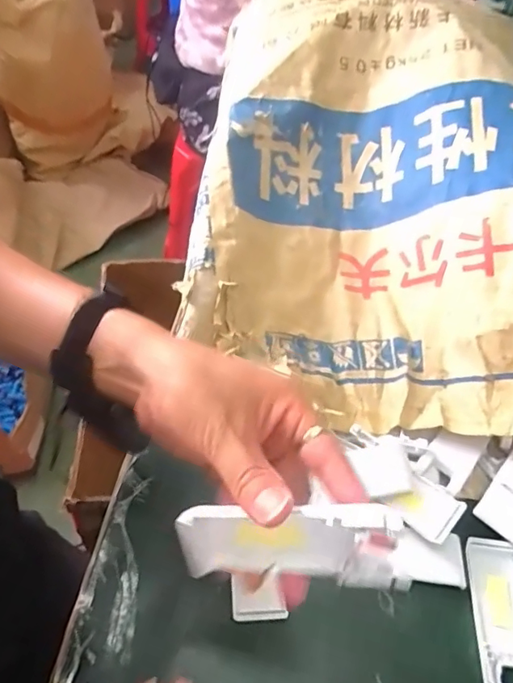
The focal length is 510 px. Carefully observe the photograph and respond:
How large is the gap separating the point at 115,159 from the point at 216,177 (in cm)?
177.1

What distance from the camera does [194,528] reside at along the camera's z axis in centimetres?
24.5

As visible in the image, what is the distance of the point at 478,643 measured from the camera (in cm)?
37.0

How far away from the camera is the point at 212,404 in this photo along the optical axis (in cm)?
25.5

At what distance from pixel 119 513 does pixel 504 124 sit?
50.9 centimetres

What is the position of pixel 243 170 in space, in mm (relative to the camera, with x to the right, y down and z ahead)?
(-14, -180, 533)

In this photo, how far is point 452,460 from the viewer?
440mm

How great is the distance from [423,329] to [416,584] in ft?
0.727

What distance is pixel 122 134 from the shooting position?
2.021 meters

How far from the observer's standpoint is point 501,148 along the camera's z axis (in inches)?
19.24

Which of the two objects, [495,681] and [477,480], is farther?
[477,480]

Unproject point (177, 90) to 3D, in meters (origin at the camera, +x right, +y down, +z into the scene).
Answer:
(-0.192, -0.609, 1.216)

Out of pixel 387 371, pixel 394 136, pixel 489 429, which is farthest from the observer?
pixel 394 136

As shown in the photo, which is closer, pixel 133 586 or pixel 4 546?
pixel 133 586

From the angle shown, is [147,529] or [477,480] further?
[477,480]

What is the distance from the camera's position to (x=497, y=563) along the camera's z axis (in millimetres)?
405

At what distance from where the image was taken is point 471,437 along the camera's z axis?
1.451 ft

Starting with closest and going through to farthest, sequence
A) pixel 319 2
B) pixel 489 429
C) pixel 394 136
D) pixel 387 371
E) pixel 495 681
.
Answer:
pixel 495 681 < pixel 489 429 < pixel 387 371 < pixel 394 136 < pixel 319 2

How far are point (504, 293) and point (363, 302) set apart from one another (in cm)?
13.1

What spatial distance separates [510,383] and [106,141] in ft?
6.689

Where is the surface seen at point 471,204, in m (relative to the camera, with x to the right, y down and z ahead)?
(0.201, -0.128, 0.478)

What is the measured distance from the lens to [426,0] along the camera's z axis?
2.118 feet

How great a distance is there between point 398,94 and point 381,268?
8.65 inches
